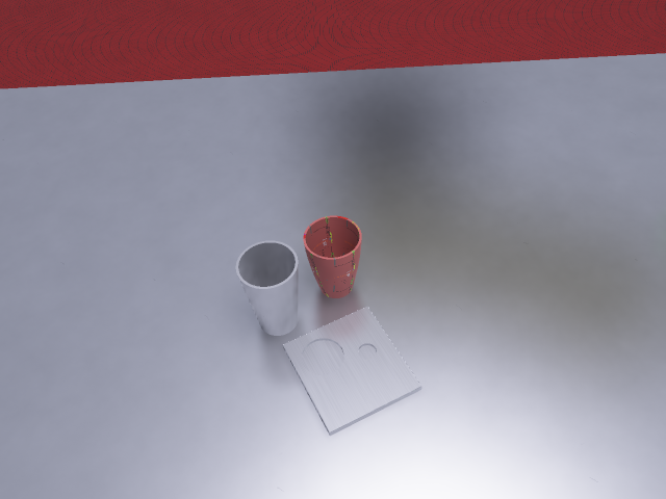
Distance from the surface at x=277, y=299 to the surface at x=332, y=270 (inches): 3.2
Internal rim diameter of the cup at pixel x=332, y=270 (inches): 2.6
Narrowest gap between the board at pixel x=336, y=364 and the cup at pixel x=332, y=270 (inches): 1.2
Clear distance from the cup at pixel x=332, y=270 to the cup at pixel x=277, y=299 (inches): 0.8
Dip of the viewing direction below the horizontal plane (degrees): 49
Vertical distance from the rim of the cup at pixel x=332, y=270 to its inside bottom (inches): 3.6
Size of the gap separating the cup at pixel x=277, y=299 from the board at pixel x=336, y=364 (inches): 0.6
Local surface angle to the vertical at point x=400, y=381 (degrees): 90
